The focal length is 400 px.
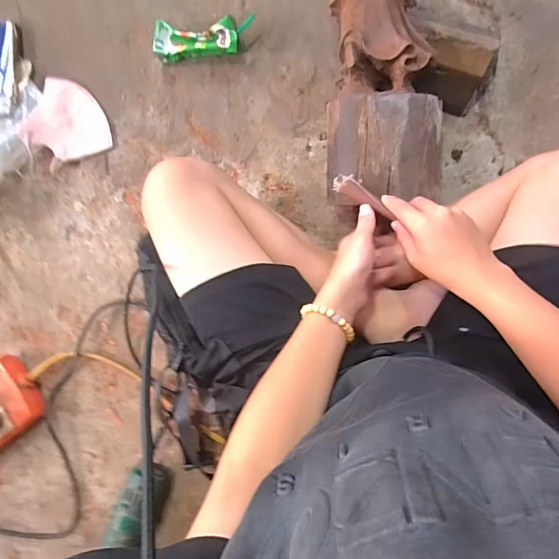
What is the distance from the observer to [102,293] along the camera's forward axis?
0.590 meters

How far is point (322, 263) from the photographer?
1.445 ft

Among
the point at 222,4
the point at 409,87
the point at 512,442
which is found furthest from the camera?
the point at 222,4

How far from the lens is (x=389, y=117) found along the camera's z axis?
16.15 inches

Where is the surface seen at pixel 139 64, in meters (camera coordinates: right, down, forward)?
(-0.200, -0.309, 0.571)

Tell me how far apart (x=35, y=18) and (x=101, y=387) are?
0.547 m

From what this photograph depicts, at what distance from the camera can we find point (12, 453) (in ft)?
1.972

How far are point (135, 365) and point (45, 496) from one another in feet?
0.777

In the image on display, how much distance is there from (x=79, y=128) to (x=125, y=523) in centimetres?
54.6

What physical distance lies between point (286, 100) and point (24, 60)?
393 mm

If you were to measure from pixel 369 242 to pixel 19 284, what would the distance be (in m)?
0.532

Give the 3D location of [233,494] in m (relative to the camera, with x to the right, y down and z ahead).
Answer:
(-0.029, 0.136, 0.254)

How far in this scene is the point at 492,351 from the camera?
0.358 metres

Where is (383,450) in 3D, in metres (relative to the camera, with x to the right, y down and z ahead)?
(0.048, 0.079, 0.184)

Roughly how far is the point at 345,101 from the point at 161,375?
41.7 centimetres

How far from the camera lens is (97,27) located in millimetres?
574

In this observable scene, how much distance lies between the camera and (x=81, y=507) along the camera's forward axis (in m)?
0.587

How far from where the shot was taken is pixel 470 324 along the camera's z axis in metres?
0.385

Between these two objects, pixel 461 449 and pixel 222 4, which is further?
pixel 222 4

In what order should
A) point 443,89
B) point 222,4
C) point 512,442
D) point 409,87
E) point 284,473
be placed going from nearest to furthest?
point 512,442 → point 284,473 → point 409,87 → point 443,89 → point 222,4

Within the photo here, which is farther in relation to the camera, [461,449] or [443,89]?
[443,89]

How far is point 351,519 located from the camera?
6.19 inches
